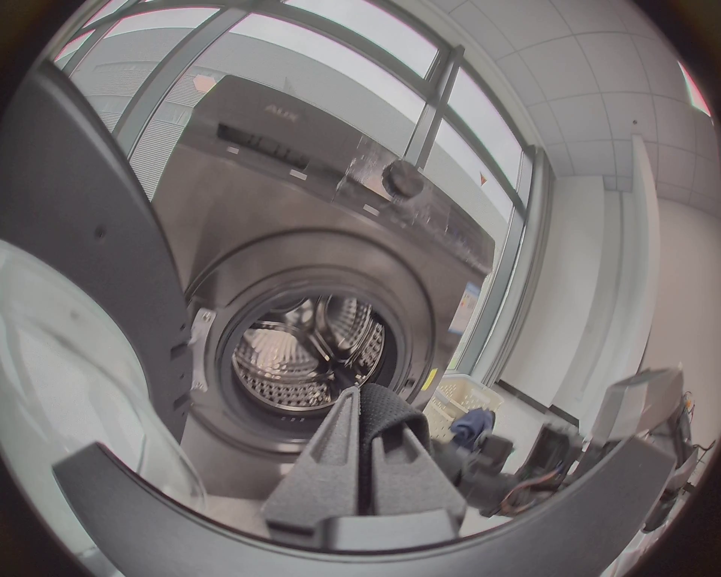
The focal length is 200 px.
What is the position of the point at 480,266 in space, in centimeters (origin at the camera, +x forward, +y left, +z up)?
(36.5, -25.0, 4.4)

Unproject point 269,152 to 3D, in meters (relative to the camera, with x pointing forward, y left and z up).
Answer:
(0.188, 0.107, 0.160)

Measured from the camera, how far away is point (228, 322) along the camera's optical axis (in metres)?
0.223

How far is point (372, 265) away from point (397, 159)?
0.159 meters

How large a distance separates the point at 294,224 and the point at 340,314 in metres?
0.431

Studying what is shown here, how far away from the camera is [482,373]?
1695mm

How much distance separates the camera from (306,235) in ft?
0.778

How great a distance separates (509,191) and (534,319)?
1457 millimetres

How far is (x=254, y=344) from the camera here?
1.681 feet

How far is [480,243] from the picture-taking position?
35.8 centimetres

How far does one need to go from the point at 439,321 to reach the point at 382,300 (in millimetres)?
144

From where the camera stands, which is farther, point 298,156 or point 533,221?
point 533,221

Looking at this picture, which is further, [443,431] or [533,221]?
[533,221]

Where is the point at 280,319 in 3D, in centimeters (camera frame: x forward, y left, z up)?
(53.0, 22.7, -9.1)

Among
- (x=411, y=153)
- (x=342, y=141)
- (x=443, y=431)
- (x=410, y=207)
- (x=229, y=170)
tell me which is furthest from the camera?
(x=411, y=153)

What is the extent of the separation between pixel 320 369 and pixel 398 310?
432 millimetres

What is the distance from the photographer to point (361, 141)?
0.742 feet

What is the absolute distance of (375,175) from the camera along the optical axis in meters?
0.238

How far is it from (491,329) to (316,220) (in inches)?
83.79

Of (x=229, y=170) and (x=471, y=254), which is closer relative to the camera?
(x=229, y=170)

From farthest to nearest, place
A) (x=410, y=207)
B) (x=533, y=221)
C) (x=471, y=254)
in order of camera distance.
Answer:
(x=533, y=221) → (x=471, y=254) → (x=410, y=207)

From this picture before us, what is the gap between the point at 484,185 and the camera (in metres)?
1.444

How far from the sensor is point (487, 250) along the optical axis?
1.227ft
